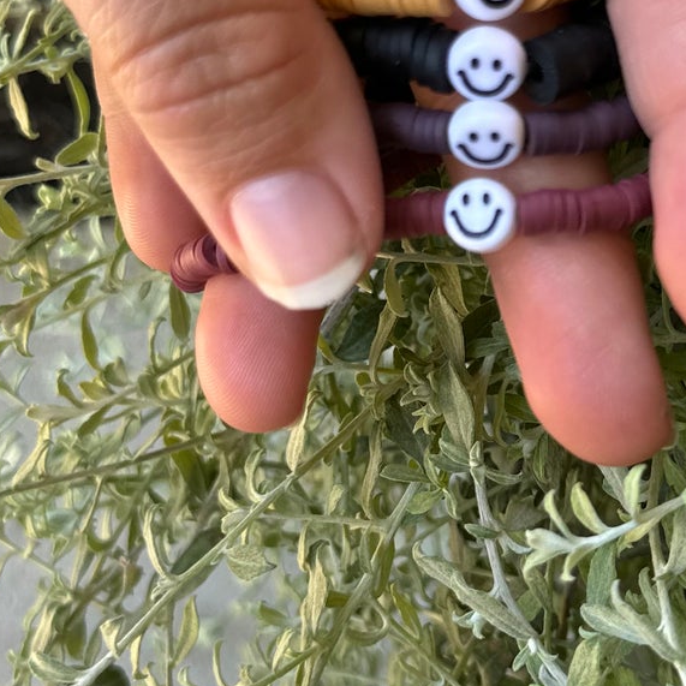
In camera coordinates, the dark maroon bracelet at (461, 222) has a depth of 17.2cm.
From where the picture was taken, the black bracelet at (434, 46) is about 17.4cm away.
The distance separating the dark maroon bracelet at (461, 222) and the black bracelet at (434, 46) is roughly 1.6cm.
